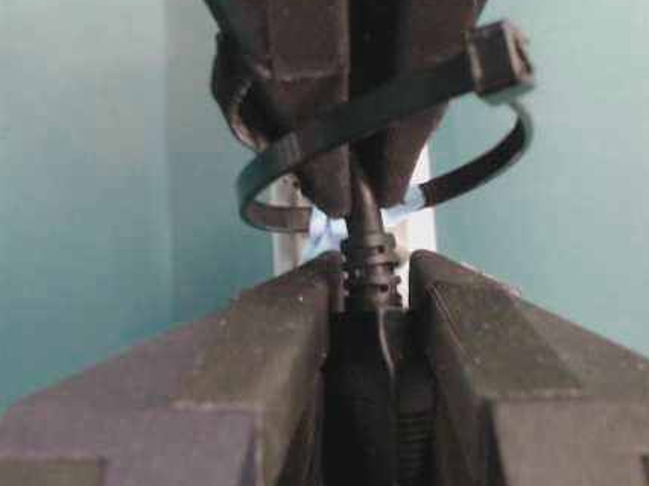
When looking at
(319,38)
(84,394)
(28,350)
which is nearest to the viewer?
(84,394)

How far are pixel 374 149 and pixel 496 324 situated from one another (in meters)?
0.057

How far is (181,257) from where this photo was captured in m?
0.199

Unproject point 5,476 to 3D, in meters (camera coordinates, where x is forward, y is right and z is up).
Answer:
(0.072, -0.023, -0.017)

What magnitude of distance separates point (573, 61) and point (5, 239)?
0.418ft

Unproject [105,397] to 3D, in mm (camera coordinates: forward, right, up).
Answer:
(83, -19, -13)

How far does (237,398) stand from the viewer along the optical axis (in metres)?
0.082

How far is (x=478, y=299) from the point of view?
0.116 m

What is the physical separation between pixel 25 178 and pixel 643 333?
0.133m

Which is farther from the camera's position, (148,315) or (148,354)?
(148,315)

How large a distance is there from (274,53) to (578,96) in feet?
0.368

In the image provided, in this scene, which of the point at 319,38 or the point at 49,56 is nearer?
the point at 319,38

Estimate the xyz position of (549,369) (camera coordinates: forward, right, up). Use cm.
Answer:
(8.8, 2.1, -1.2)

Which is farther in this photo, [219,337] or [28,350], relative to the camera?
[28,350]

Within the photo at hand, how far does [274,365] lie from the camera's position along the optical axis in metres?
0.093

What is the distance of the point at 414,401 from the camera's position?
0.136 meters

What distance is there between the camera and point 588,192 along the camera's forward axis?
20.6 cm

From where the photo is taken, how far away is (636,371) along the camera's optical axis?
8.7 centimetres

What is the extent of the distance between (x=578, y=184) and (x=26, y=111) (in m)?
0.118

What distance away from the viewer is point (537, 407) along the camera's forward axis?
0.078 meters

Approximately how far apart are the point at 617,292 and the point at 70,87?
123 mm

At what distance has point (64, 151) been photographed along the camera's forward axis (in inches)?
8.01

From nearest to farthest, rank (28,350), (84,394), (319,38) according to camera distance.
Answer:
(84,394), (319,38), (28,350)
